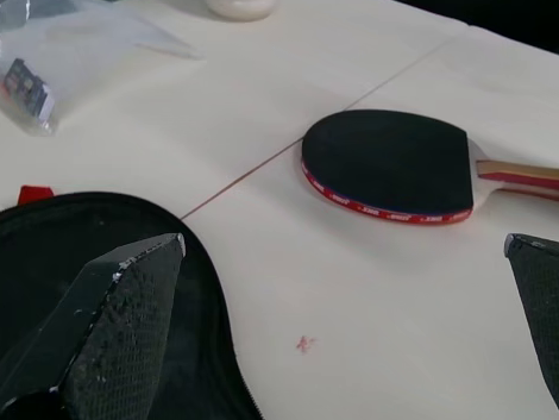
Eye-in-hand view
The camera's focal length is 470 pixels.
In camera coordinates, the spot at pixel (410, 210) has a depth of 342 millimetres.
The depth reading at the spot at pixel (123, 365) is 71 millimetres.
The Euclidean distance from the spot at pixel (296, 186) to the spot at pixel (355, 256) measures 83 millimetres.
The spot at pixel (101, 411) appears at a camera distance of 64 millimetres.
